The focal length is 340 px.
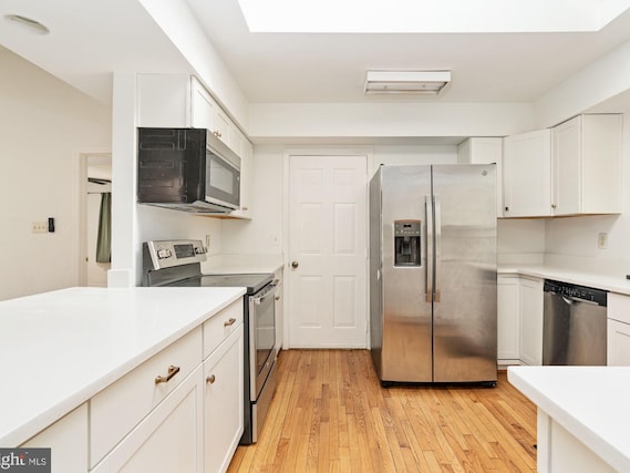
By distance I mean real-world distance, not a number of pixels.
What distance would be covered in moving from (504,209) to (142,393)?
3.15m

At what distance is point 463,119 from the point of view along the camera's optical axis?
10.1 ft

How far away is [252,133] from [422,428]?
2.75 m

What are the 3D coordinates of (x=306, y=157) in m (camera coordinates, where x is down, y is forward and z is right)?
(-0.83, 3.56, -0.09)

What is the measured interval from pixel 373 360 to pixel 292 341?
895 mm

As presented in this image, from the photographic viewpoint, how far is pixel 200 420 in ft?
4.25

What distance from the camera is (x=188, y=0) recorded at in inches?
69.7

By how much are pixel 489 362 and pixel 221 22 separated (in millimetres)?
2994

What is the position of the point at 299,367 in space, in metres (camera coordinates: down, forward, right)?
(1.18, 3.06, -0.14)

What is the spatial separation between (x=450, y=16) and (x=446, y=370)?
2468mm

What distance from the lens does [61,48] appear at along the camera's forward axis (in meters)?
1.71

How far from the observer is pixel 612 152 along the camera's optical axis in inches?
97.3

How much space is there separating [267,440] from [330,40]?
245 centimetres

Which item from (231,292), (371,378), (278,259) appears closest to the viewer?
(231,292)

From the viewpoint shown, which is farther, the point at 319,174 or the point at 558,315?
the point at 319,174

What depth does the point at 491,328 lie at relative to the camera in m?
2.59

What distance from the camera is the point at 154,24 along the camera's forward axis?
1.51m

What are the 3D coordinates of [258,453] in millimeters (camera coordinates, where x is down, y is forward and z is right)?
(1180, 1847, -304)

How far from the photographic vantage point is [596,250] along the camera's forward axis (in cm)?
262

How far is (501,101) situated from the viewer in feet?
9.94

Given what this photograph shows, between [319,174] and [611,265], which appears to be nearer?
[611,265]

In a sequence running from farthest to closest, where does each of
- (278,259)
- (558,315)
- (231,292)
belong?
(278,259) → (558,315) → (231,292)

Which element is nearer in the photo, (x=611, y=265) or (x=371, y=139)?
(x=611, y=265)
